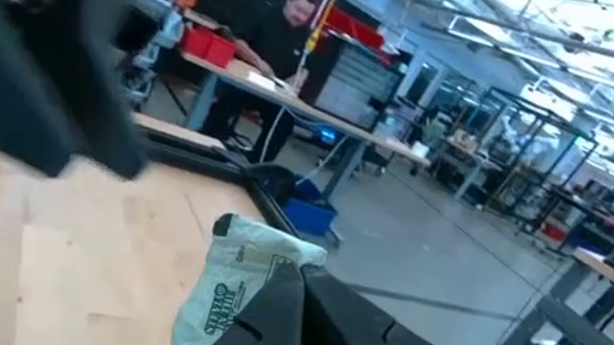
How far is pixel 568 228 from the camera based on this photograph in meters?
5.166

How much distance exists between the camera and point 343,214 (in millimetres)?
3511

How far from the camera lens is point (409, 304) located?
262.6 cm

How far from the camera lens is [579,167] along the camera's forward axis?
5.223 meters

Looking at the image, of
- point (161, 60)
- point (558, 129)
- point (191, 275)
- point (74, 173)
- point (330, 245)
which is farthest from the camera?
point (558, 129)

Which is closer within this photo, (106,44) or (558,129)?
(106,44)

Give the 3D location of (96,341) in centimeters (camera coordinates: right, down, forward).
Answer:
(-13.9, 11.2, 28.1)

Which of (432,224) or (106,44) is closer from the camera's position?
(106,44)

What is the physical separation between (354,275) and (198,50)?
1480 mm

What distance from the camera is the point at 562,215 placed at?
5211 millimetres

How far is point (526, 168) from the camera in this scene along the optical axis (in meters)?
5.362

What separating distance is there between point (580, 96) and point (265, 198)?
5.522 metres

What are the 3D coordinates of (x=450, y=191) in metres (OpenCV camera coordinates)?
(1.659, 0.236, 5.579)

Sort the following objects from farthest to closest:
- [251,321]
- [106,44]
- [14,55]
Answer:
[106,44], [14,55], [251,321]

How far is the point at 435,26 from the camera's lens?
5.307 m

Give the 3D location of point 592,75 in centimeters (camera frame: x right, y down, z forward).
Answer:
(293.3, -99.2, 518.1)

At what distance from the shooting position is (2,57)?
0.328 ft

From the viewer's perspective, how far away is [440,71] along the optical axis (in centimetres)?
535.6

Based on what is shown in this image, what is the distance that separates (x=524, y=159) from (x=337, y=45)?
3764mm

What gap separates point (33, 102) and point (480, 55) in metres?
5.730

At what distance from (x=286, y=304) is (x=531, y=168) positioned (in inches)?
229.55

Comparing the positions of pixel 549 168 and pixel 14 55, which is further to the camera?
pixel 549 168

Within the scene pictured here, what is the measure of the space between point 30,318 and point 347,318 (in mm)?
275
